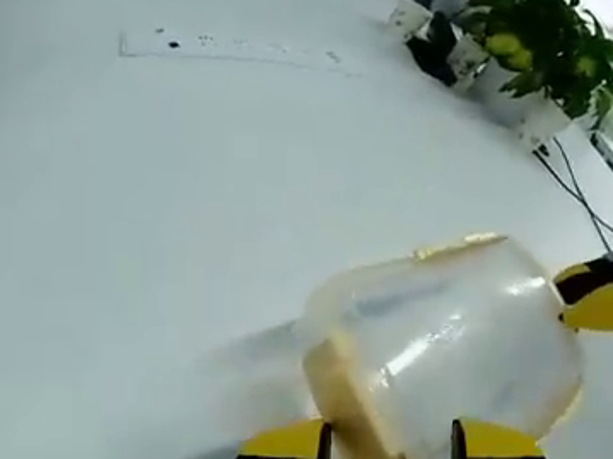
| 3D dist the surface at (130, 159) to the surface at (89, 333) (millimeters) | 115 |
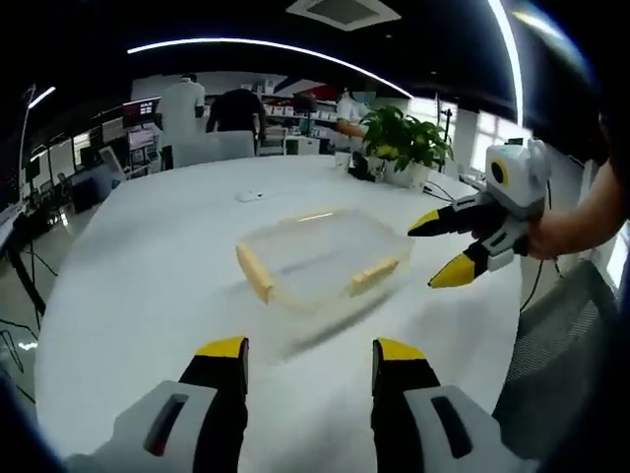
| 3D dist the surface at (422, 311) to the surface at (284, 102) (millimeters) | 6682 |
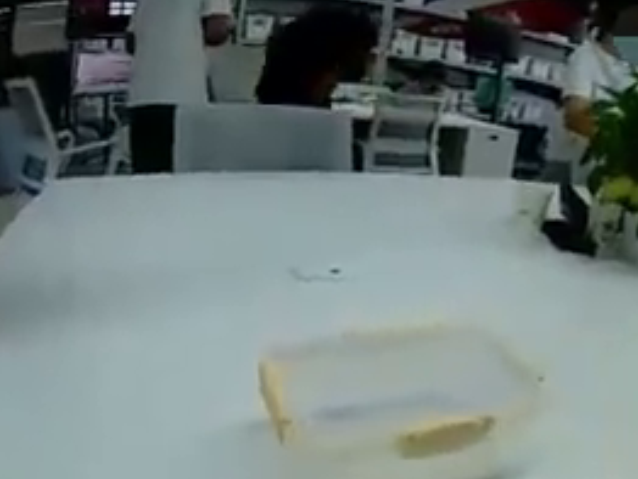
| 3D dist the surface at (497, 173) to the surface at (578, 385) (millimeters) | 3419 |
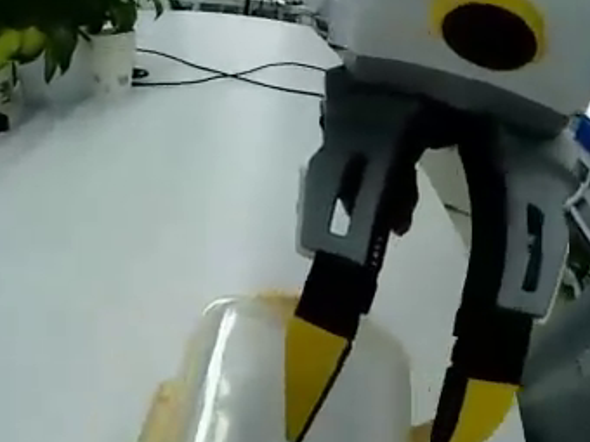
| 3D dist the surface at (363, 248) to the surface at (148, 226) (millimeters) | 237 |
